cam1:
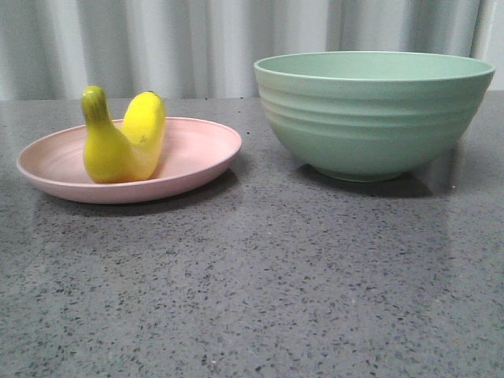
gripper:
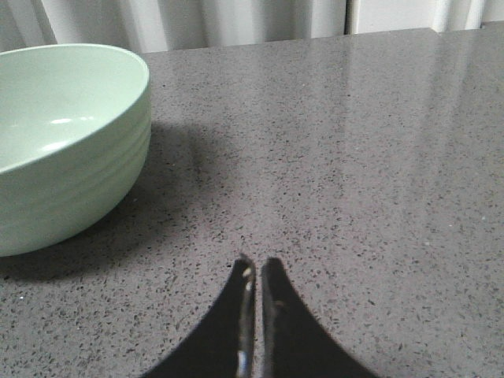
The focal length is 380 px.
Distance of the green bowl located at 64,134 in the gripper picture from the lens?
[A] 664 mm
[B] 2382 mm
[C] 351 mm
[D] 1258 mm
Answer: C
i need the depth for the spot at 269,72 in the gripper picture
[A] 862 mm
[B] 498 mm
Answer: B
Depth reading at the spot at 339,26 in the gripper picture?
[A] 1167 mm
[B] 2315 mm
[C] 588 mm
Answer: C
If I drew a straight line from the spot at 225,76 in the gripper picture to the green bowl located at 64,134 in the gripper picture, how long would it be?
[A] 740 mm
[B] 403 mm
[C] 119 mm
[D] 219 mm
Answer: D
